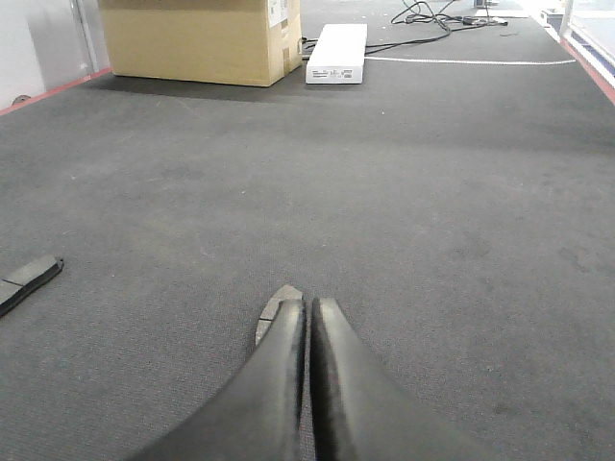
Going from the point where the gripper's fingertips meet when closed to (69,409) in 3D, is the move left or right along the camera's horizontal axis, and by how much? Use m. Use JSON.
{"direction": "left", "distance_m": 0.190}

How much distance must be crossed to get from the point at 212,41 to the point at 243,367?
1.190 m

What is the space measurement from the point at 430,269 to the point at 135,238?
358mm

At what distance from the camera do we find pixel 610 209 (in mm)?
628

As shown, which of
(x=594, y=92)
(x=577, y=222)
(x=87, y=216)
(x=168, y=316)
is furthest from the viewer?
(x=594, y=92)

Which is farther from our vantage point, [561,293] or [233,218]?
[233,218]

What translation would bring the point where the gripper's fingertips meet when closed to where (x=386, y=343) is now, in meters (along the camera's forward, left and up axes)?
(0.313, -0.073, -0.087)

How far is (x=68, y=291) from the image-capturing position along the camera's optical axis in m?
0.511

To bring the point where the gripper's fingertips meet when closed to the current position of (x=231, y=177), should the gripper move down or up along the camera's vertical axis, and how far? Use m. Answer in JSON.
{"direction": "up", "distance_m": 0.090}

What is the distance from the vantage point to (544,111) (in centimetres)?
96.4

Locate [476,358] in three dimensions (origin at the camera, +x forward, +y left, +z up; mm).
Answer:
(416, -148, -125)

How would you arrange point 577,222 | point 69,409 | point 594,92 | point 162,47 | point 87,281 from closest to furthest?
1. point 69,409
2. point 87,281
3. point 577,222
4. point 594,92
5. point 162,47

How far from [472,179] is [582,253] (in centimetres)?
20.8

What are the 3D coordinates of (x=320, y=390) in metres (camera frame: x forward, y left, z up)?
(0.095, -0.003, -0.035)

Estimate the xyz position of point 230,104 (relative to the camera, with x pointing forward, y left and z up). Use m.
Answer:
(1.067, 0.171, 0.251)

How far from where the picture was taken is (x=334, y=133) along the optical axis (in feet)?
2.936

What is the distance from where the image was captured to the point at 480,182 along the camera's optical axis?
70.6 cm

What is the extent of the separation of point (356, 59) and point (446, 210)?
0.692 meters

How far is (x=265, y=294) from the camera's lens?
19.57 inches

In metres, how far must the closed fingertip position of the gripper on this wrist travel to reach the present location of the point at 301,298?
0.356

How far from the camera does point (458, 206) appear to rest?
646 millimetres

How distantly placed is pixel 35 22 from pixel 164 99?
15.57 inches

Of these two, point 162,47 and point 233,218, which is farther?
point 162,47

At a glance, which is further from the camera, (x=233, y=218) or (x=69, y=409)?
(x=233, y=218)

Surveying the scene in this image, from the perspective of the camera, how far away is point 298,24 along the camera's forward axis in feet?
4.342

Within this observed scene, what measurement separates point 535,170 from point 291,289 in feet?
1.541

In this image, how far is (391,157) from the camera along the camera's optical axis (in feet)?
2.602
